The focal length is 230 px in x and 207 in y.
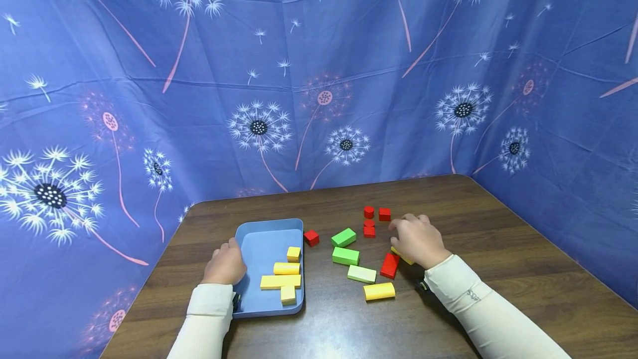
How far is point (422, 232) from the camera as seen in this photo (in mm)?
474

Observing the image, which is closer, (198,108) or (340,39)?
(340,39)

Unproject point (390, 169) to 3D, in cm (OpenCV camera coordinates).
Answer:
(28.1, -4.0, 83.5)

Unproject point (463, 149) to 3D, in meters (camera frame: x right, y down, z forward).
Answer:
(0.530, -0.117, 0.817)

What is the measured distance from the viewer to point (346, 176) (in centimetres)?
83.9

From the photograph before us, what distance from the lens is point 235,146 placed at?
0.706 metres

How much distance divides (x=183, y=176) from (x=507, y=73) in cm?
104.8

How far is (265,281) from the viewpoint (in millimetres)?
521

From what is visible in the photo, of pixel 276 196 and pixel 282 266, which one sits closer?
pixel 282 266

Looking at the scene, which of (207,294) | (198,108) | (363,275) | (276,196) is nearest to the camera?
(207,294)

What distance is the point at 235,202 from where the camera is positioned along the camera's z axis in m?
0.844

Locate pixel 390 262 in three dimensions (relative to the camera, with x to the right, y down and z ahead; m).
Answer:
(0.182, 0.217, 0.546)

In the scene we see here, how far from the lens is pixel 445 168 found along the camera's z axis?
858 millimetres

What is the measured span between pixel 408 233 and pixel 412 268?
13.1 centimetres

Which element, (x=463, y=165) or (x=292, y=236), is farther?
(x=463, y=165)

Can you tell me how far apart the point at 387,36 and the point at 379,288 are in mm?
647

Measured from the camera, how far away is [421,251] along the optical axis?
1.463 feet

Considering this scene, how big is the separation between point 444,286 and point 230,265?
409 millimetres

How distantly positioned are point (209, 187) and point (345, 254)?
53.4 cm

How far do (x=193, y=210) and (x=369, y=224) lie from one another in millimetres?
606

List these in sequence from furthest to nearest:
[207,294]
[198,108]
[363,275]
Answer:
[198,108], [363,275], [207,294]

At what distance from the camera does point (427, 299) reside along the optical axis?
1.578ft

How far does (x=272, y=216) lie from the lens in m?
0.757
